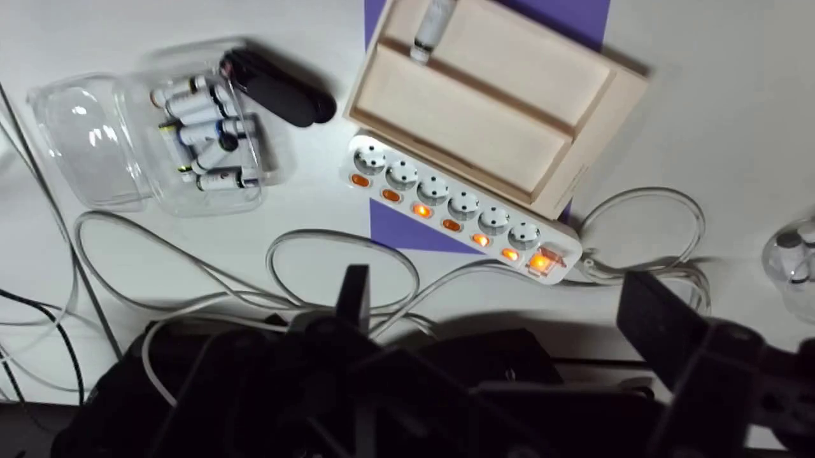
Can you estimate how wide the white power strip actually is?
Probably around 7.1 cm.
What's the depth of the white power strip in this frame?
58.5 cm from the camera.
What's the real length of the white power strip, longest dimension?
My estimate is 30.9 cm.
